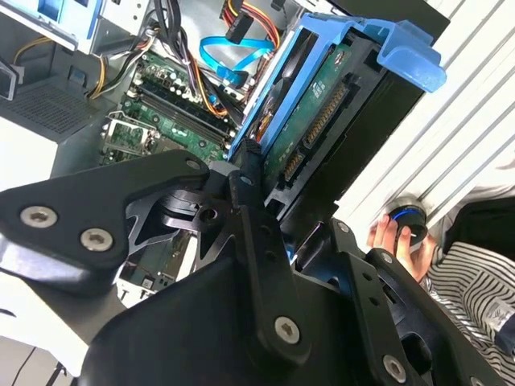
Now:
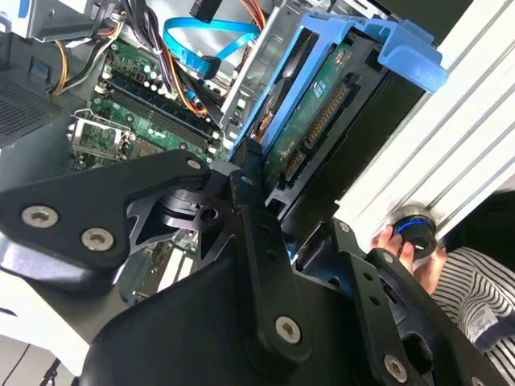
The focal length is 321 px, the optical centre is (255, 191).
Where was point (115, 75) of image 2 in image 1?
[145, 82]
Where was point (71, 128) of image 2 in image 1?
[105, 127]
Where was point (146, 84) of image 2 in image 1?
[172, 89]
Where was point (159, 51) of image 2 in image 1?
[188, 62]
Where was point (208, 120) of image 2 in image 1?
[225, 120]
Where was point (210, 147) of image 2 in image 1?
[227, 144]
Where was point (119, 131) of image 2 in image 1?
[146, 130]
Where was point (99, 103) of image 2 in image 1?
[129, 105]
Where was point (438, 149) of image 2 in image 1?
[428, 146]
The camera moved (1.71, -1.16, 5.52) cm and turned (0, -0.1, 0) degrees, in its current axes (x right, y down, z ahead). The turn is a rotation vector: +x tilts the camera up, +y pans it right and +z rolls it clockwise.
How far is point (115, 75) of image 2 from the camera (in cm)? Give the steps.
Same point in image 1: (145, 82)
Lens distortion: small
With the camera's turn undone = (145, 82) rotated by (0, 0.1, 0) degrees = (146, 82)
Shift in x = 146 - 115 = 31 px
Pixels from centre = 146 - 255 = -109 px
Depth = (focal length × move right - pixels from centre × move ahead) / shift = (321 × 1.71 - (-109) × 5.52) / 31 = (548.91 - (-601.68)) / 31 = 1150.59 / 31 = 37.1 cm
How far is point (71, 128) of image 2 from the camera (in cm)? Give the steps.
Same point in image 1: (105, 127)
Lens distortion: small
With the camera's turn undone = (105, 127) rotated by (0, 0.1, 0) degrees = (106, 127)
Shift in x = 106 - 71 = 35 px
Pixels from centre = 106 - 255 = -149 px
Depth = (focal length × move right - pixels from centre × move ahead) / shift = (321 × 1.71 - (-149) × 5.52) / 35 = (548.91 - (-822.48)) / 35 = 1371.39 / 35 = 39.2 cm
